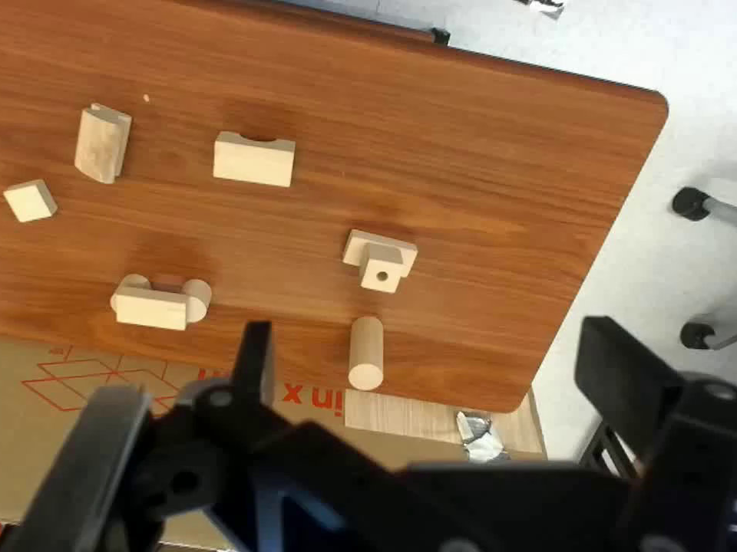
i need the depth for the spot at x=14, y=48 405 mm from the camera.
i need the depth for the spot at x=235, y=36 409 mm from the camera.
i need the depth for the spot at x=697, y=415 110 mm from the camera.
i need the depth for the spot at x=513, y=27 1056 mm from the camera.
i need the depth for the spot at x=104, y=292 519 mm from the camera.
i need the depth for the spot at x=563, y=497 91 mm from the camera.
